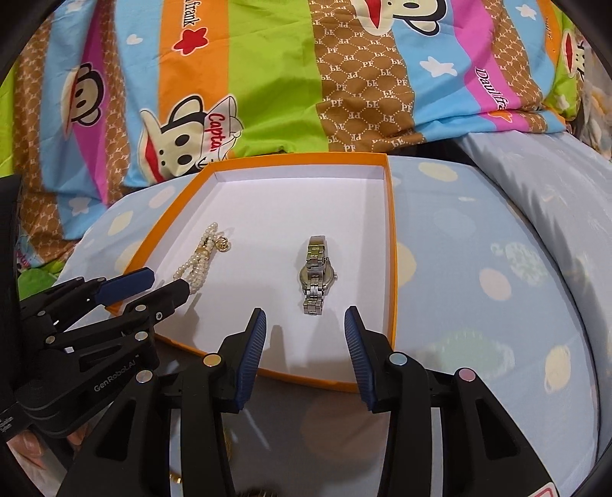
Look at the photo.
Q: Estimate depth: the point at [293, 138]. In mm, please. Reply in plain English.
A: From the look of it, the point at [293, 138] is 324 millimetres from the camera.
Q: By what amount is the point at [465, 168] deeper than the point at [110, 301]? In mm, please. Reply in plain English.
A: With the point at [110, 301] set to zero depth, the point at [465, 168] sits at 122 millimetres.
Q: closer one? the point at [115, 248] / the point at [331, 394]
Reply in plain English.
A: In the depth comparison of the point at [115, 248] and the point at [331, 394], the closer one is the point at [331, 394].
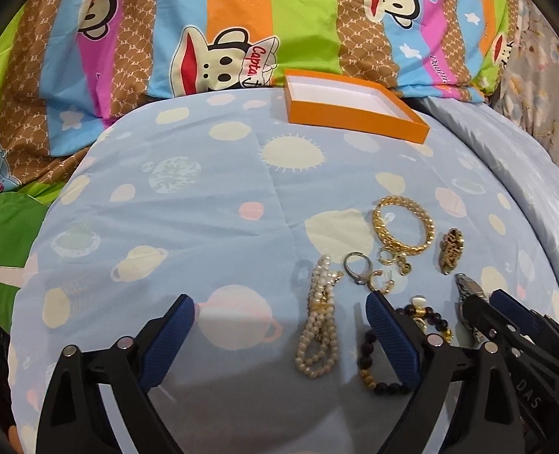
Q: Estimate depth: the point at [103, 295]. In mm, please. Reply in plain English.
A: From the look of it, the point at [103, 295] is 119 millimetres from the camera.
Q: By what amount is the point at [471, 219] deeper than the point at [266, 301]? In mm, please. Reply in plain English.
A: With the point at [266, 301] set to zero depth, the point at [471, 219] sits at 56 millimetres.
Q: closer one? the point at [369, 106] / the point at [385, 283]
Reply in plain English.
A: In the depth comparison of the point at [369, 106] and the point at [385, 283], the closer one is the point at [385, 283].
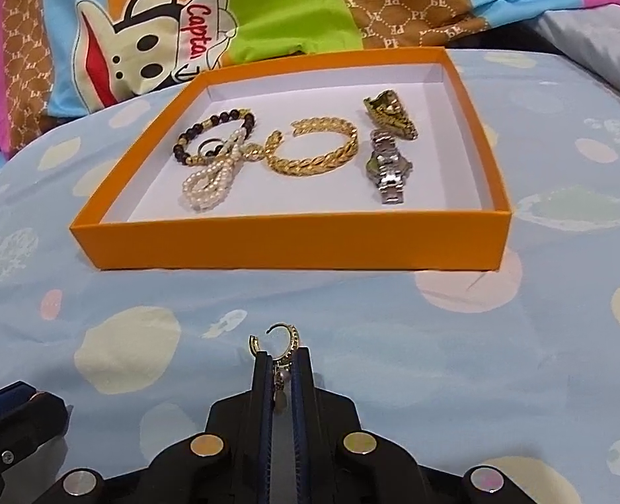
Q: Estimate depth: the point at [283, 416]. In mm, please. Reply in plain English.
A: From the look of it, the point at [283, 416] is 135 millimetres from the camera.
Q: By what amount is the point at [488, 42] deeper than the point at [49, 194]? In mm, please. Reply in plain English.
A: With the point at [49, 194] set to zero depth, the point at [488, 42] sits at 99 millimetres.
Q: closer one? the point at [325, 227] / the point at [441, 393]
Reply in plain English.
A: In the depth comparison of the point at [325, 227] and the point at [441, 393], the closer one is the point at [441, 393].
